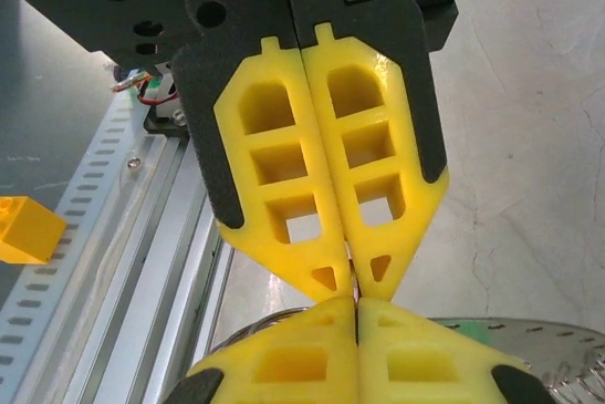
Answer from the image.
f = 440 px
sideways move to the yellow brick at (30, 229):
209 mm to the left
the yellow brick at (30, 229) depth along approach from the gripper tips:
161 mm
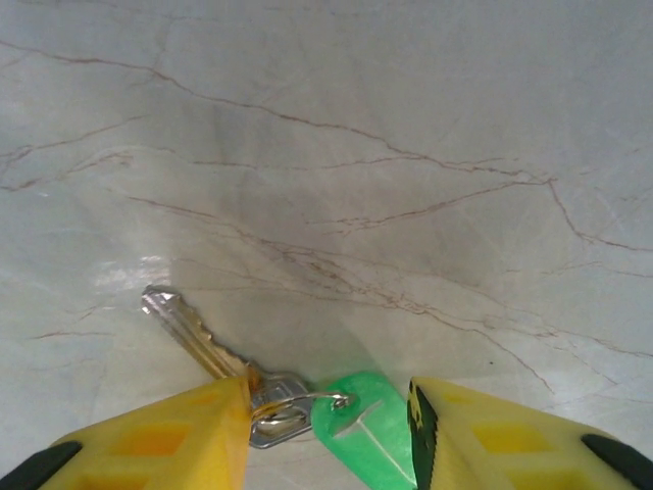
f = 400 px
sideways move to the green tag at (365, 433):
10 mm to the right
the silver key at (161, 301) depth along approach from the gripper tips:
6 mm
